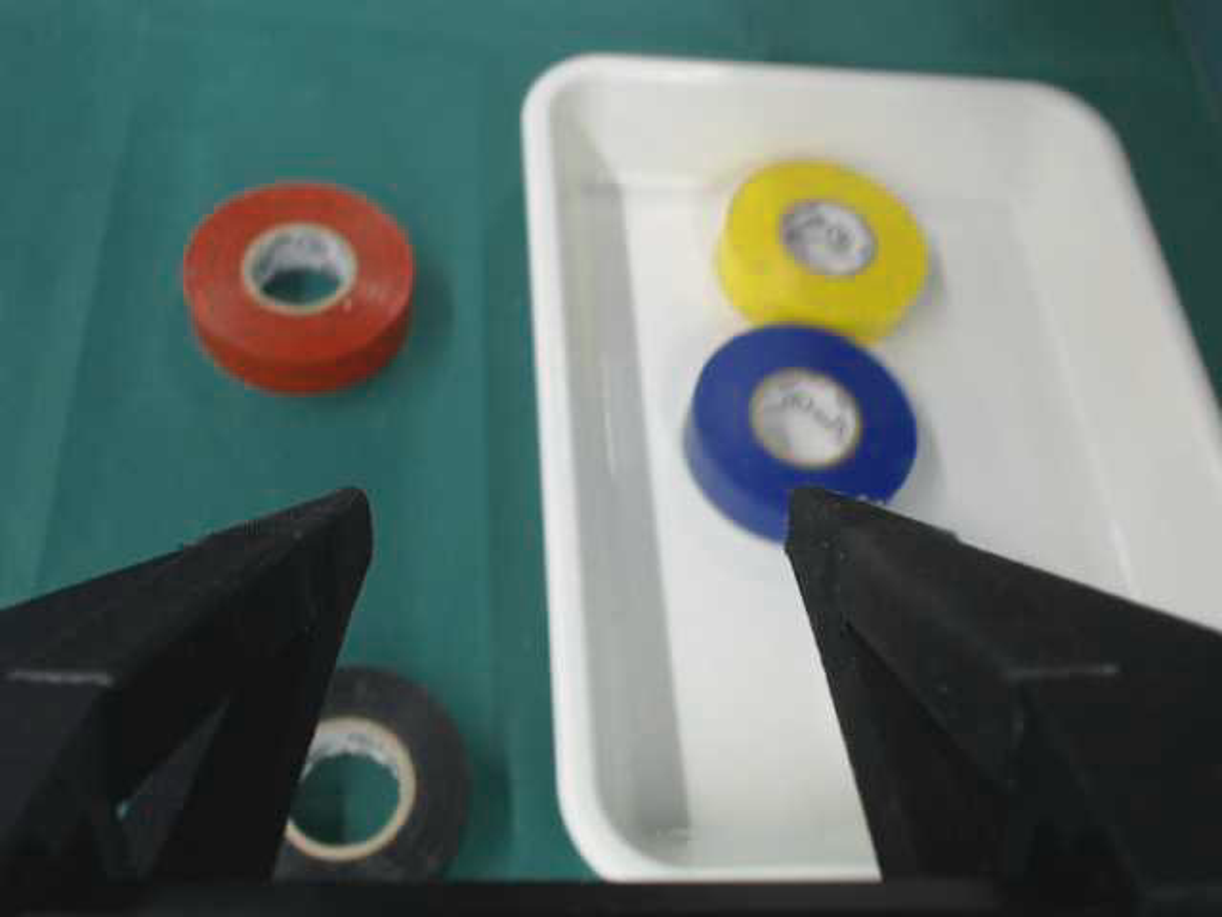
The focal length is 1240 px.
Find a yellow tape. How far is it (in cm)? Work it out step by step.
Pixel: (821, 247)
Edges: (724, 231), (926, 264)
Size in pixels = √((926 - 724)² + (264 - 231)²) = 205 px
Actual size ≈ 7.1 cm
Depth = focal length · actual size / size in pixels = 1240 · 7.1 / 205 = 42.9 cm
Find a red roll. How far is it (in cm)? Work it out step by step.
Pixel: (281, 344)
Edges: (184, 288), (411, 288)
Size in pixels = 411 - 184 = 227 px
Actual size ≈ 7.0 cm
Depth = focal length · actual size / size in pixels = 1240 · 7.0 / 227 = 38.2 cm
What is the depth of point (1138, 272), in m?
0.423
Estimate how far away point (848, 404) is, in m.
0.396
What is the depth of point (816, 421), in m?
0.405
